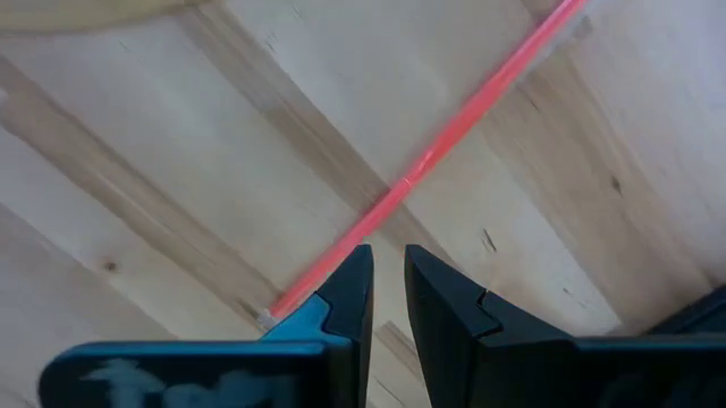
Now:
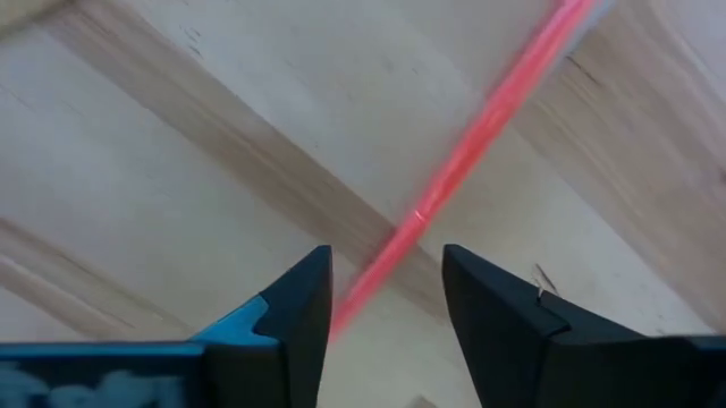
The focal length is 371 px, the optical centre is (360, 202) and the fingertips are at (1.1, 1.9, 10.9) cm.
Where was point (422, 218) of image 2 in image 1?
[409, 184]
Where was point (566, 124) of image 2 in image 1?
[512, 131]
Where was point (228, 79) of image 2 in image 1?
[290, 70]
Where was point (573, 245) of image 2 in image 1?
[511, 219]
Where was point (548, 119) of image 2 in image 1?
[500, 126]
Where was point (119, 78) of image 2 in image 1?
[215, 60]
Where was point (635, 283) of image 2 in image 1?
[551, 254]
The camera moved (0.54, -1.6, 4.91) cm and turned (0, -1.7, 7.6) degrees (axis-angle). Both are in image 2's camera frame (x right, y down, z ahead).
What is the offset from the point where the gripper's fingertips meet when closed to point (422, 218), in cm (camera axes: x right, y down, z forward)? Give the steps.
In image 1: (409, 184)
Lens distortion: small
With the camera's turn undone = (409, 184) rotated by (0, 1.7, -7.6) degrees = (417, 177)
Disparity in y = 177 - 218 = -41 px
Pixels from centre = 177 - 202 = -25 px
Depth = (focal length * move down - pixels from centre * move ahead) / disparity = (371 * (-1.6) - (-25) * 4.91) / (-41) = (-593.6 - (-122.75)) / (-41) = -470.85 / (-41) = 11.5 cm
Right of the camera = (x - centre x) * depth / focal length = (422 - 360) * 11.5 / 371 = 1.9 cm
Down from the camera = (y - centre y) * depth / focal length = (218 - 202) * 11.5 / 371 = 0.5 cm
Offset = (right, down, depth) - fingertips = (1.9, 0.5, 11.5) - (1.1, 1.9, 10.9) = (0.8, -1.4, 0.6) cm
If I closed now, would that point be between the fingertips? maybe
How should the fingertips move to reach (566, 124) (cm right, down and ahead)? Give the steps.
In image 1: (512, 131)
Lens distortion: small
With the camera's turn undone = (512, 131) rotated by (0, 1.7, -7.6) degrees = (514, 110)
Disparity in x = 514 - 566 = -52 px
Pixels from centre = 514 - 360 = 154 px
Depth = (focal length * move right - pixels from centre * move ahead) / disparity = (371 * 0.54 - 154 * 4.91) / (-52) = (200.34 - 756.14) / (-52) = -555.8 / (-52) = 10.7 cm
Right of the camera = (x - centre x) * depth / focal length = (566 - 360) * 10.7 / 371 = 5.9 cm
Down from the camera = (y - centre y) * depth / focal length = (124 - 202) * 10.7 / 371 = -2.2 cm
Offset = (right, down, depth) - fingertips = (5.9, -2.2, 10.7) - (1.1, 1.9, 10.9) = (4.8, -4.1, -0.2) cm
If I closed now, would that point be between the fingertips? no
